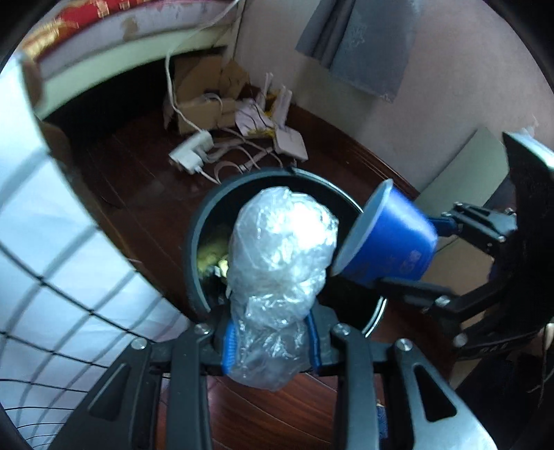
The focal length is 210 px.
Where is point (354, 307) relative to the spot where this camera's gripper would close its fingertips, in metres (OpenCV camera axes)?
(0.108, 0.059, 0.118)

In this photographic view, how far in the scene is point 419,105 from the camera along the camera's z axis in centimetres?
44.3

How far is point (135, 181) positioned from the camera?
0.50 m

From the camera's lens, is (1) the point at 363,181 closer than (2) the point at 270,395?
No

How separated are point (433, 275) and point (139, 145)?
94.0 centimetres

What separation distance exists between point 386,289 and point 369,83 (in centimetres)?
49.6

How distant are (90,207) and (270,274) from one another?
496mm

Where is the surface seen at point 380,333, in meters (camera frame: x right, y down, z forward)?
(0.277, 0.250, 0.446)

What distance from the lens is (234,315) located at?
3.41 inches

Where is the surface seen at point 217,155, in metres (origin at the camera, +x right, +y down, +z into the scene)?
(-0.159, -0.241, 0.587)

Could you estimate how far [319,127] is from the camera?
71.8 centimetres

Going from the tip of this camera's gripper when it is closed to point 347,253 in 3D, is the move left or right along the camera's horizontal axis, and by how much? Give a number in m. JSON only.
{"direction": "right", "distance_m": 0.051}

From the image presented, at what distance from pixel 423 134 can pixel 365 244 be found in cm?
67.3

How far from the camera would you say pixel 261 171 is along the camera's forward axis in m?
0.27

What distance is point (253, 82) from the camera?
73.7 cm

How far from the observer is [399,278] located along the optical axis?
0.389 ft

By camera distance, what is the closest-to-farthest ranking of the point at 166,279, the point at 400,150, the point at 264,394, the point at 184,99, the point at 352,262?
the point at 352,262 < the point at 264,394 < the point at 166,279 < the point at 400,150 < the point at 184,99

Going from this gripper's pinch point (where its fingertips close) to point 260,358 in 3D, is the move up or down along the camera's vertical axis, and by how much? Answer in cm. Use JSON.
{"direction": "down", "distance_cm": 2.1}

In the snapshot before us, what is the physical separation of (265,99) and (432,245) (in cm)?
84.1

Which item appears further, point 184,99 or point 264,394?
point 184,99

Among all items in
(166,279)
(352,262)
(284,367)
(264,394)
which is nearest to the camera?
(284,367)

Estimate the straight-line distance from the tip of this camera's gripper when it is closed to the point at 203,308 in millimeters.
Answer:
78

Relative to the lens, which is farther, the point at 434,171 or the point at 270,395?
the point at 434,171

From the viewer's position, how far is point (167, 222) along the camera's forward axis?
468 mm

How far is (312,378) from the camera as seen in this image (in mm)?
372

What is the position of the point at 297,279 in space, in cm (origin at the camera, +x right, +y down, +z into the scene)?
(1.1, 1.8, 8.3)

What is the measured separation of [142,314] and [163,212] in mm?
412
